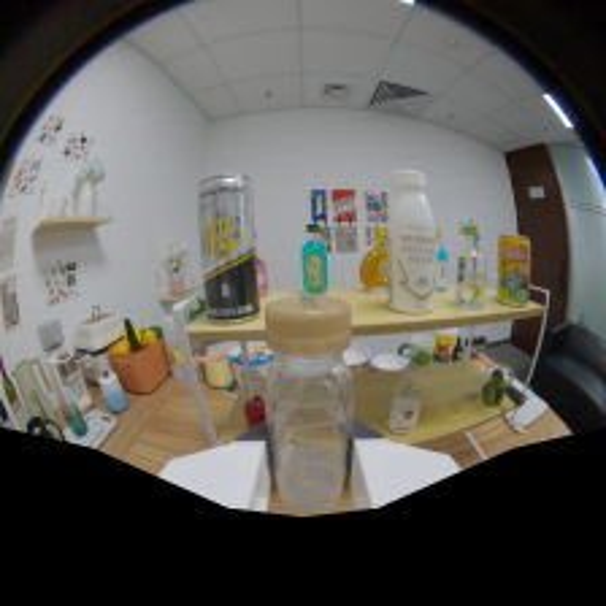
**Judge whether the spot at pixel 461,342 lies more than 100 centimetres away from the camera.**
no

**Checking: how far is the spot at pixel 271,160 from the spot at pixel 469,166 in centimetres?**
approximately 212.5 centimetres

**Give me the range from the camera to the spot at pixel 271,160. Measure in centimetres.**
approximately 182.3 centimetres

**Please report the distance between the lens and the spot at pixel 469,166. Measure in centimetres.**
approximately 173.9 centimetres

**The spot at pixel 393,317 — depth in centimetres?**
approximately 21.4 centimetres

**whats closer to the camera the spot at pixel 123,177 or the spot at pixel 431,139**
the spot at pixel 123,177

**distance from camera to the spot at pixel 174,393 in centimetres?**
approximately 61.8 centimetres

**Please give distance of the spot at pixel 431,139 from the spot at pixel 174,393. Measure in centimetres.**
approximately 285.2 centimetres

